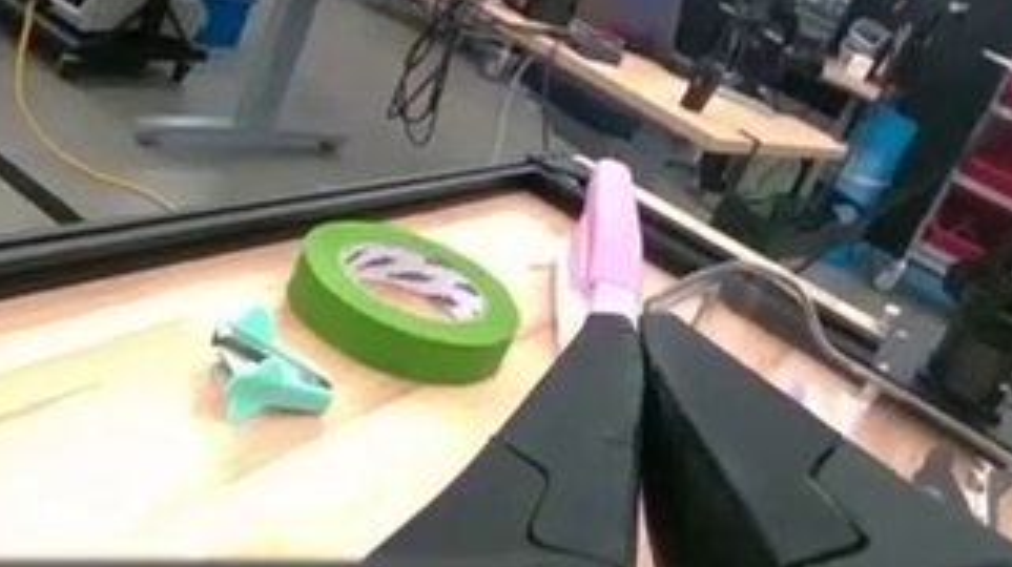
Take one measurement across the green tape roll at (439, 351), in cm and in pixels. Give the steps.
True size: about 11.2 cm
Opposite edges: (298, 266), (508, 342)
Size in pixels = sqrt((508 - 298)^2 + (342 - 266)^2) = 223 px
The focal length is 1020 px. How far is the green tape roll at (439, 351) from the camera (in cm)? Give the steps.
Depth = focal length * true size / size in pixels = 1020 * 11.2 / 223 = 51.2 cm
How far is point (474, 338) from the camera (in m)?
0.511
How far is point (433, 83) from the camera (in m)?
2.215
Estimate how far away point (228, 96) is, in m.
3.323
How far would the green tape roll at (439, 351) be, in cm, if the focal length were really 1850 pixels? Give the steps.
Depth = focal length * true size / size in pixels = 1850 * 11.2 / 223 = 92.9 cm
